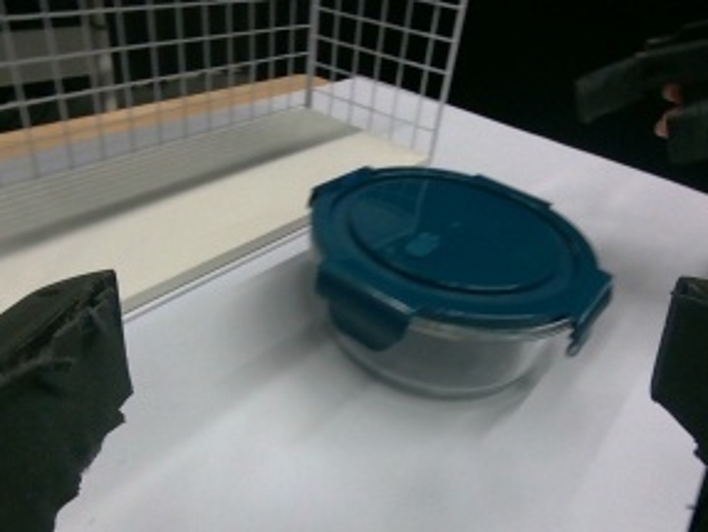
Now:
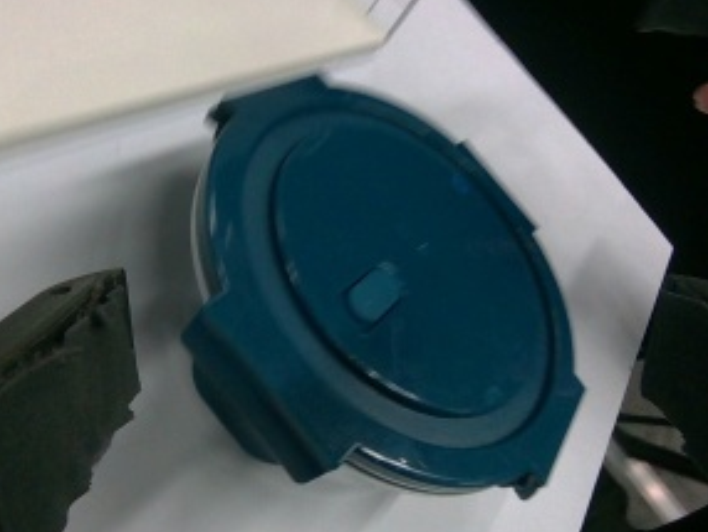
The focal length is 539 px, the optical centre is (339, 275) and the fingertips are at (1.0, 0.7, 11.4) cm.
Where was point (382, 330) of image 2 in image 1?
[430, 260]
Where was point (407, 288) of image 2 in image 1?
[444, 241]
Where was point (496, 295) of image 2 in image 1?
[519, 238]
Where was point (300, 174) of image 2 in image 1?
[363, 208]
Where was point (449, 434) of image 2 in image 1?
[494, 301]
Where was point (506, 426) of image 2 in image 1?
[542, 296]
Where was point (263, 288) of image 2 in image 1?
[351, 253]
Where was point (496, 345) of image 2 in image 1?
[524, 260]
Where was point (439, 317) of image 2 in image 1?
[473, 252]
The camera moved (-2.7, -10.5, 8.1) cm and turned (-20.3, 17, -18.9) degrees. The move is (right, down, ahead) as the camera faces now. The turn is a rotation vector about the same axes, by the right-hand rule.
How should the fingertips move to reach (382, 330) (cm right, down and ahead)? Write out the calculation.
Same point in image 1: (430, 260)
Lens distortion: small
Without the rotation = (430, 260) rotated by (20.3, -17, 18.9) degrees = (304, 68)
Disparity in y = 68 − 330 = -262 px
Pixels from centre = 68 − 275 = -207 px
Depth = (focal length × move down − pixels from centre × move ahead) ÷ disparity = (539 × (-10.5) − (-207) × 8.1) ÷ (-262) = (-5659.5 − (-1676.7)) ÷ (-262) = -3982.8 ÷ (-262) = 15.2 cm
Right of the camera = (x − centre x) × depth ÷ focal length = (382 − 339) × 15.2 ÷ 539 = 1.2 cm
Down from the camera = (y − centre y) × depth ÷ focal length = (330 − 275) × 15.2 ÷ 539 = 1.6 cm
Offset = (right, down, depth) − fingertips = (1.2, 1.6, 15.2) − (1.0, 0.7, 11.4) = (0.2, 0.9, 3.8) cm
Would the fingertips close on that exact spot? no
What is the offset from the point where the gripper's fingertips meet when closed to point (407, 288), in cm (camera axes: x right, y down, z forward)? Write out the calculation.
Same point in image 1: (444, 241)
Lens distortion: small
Without the rotation = (444, 241) rotated by (20.3, -17, 18.9) degrees = (325, 53)
Disparity in y = 53 − 288 = -235 px
Pixels from centre = 53 − 275 = -222 px
Depth = (focal length × move down − pixels from centre × move ahead) ÷ disparity = (539 × (-10.5) − (-222) × 8.1) ÷ (-235) = (-5659.5 − (-1798.2)) ÷ (-235) = -3861.3 ÷ (-235) = 16.4 cm
Right of the camera = (x − centre x) × depth ÷ focal length = (407 − 339) × 16.4 ÷ 539 = 2.1 cm
Down from the camera = (y − centre y) × depth ÷ focal length = (288 − 275) × 16.4 ÷ 539 = 0.4 cm
Offset = (right, down, depth) − fingertips = (2.1, 0.4, 16.4) − (1.0, 0.7, 11.4) = (1.1, -0.3, 5.0) cm
Would the fingertips close on that exact spot? no
